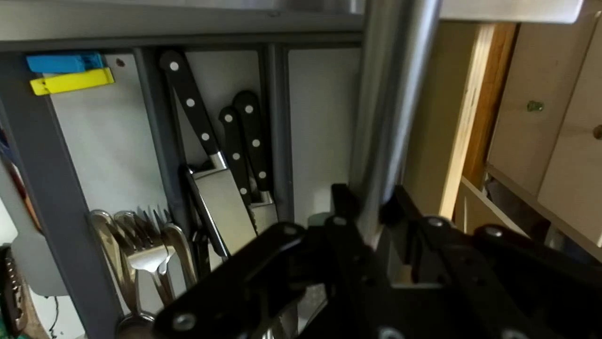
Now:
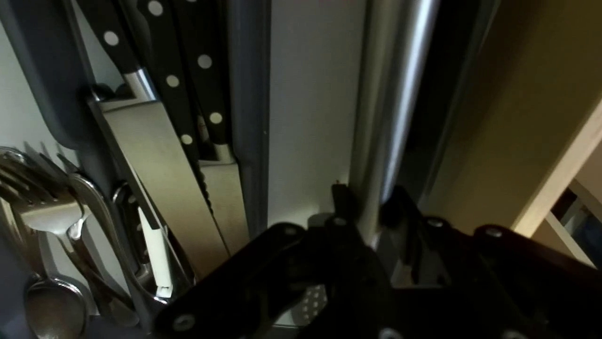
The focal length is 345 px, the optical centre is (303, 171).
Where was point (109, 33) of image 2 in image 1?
[204, 134]
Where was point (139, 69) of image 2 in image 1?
[218, 152]
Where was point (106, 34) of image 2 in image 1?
[203, 134]
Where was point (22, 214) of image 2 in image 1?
[127, 258]
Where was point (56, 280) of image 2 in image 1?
[142, 314]
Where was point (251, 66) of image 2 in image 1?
[283, 142]
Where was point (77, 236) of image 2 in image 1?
[164, 271]
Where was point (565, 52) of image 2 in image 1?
[443, 118]
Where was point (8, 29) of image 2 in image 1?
[154, 138]
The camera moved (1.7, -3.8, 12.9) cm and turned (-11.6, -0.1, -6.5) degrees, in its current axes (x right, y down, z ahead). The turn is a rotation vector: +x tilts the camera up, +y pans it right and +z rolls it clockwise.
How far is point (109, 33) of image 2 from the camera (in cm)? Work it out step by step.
Match in image 1: (204, 134)
Lens distortion: small
Without the rotation = (204, 134) rotated by (11.6, 0.1, 6.5) degrees = (209, 49)
Parallax in x = 209 − 109 = 100 px
Pixels from centre = 209 − 303 = -94 px
Depth = (focal length × move right − pixels from centre × move ahead) ÷ parallax = (345 × 1.7 − (-94) × 12.9) ÷ 100 = (586.5 − (-1212.6)) ÷ 100 = 1799.1 ÷ 100 = 18.0 cm
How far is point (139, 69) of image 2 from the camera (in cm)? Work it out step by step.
Match in image 1: (218, 152)
Lens distortion: small
Without the rotation = (218, 152) rotated by (11.6, 0.1, 6.5) degrees = (222, 70)
Parallax in x = 222 − 139 = 83 px
Pixels from centre = 222 − 303 = -81 px
Depth = (focal length × move right − pixels from centre × move ahead) ÷ parallax = (345 × 1.7 − (-81) × 12.9) ÷ 83 = (586.5 − (-1044.9)) ÷ 83 = 1631.4 ÷ 83 = 19.7 cm
